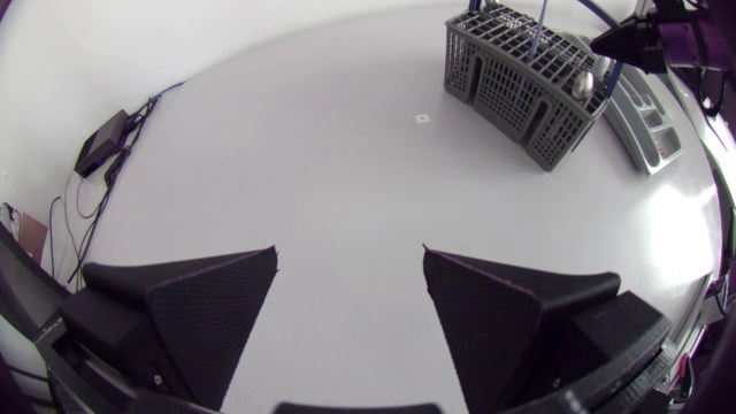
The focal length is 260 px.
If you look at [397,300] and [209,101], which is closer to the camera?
[397,300]

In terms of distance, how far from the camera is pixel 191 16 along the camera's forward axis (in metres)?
0.407

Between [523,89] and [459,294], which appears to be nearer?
[459,294]

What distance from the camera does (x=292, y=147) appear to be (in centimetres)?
35.9

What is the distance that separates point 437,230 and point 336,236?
112mm

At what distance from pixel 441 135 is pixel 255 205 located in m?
0.262

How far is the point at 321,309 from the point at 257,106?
0.349 metres

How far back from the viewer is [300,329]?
24.1cm

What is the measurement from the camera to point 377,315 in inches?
9.43

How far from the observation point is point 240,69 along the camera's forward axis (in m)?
0.498

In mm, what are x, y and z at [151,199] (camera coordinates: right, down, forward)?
(-371, 21, 362)

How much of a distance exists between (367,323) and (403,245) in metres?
0.091

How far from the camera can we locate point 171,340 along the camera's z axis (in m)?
0.039

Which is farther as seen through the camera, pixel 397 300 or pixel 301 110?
pixel 301 110

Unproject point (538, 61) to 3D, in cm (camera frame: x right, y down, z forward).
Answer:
(21.1, -14.7, 22.3)

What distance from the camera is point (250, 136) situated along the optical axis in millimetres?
385

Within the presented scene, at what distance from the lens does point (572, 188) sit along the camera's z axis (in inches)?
10.44
